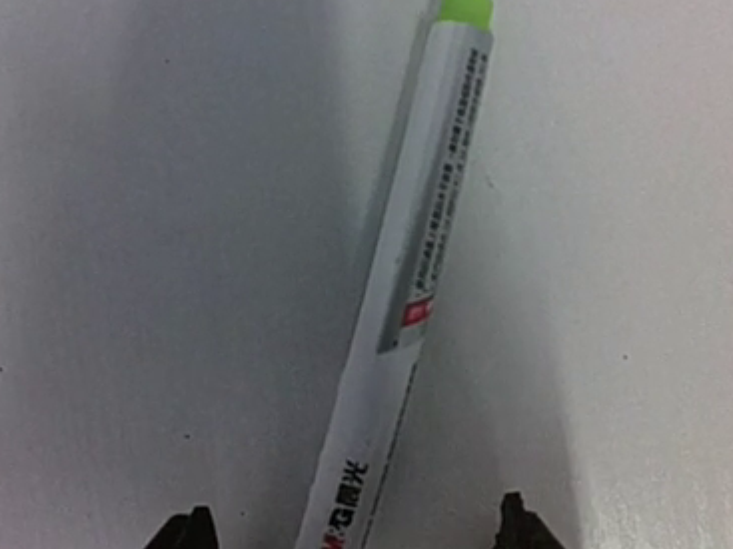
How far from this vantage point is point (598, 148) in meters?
0.11

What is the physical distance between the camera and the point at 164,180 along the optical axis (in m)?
0.11

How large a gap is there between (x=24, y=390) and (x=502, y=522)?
0.272 feet

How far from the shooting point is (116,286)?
11.0 cm

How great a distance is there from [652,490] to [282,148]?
0.271ft

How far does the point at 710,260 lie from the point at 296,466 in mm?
75

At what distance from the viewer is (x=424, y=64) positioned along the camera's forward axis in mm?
106

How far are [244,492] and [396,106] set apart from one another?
0.07m

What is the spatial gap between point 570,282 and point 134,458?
7.7cm

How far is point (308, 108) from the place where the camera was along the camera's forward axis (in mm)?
111

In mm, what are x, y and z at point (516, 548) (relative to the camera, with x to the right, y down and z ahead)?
(20, 37, 85)

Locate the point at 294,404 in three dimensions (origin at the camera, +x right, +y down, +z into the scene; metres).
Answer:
(-0.011, 0.021, 0.106)

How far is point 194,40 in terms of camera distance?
0.11 metres

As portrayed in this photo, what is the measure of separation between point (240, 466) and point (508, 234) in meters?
0.06

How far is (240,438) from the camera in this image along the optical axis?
0.11 m

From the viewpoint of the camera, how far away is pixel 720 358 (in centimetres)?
10.1

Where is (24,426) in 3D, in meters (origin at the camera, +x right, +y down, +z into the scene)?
(-0.060, 0.028, 0.109)

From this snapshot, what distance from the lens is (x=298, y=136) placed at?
0.362 feet
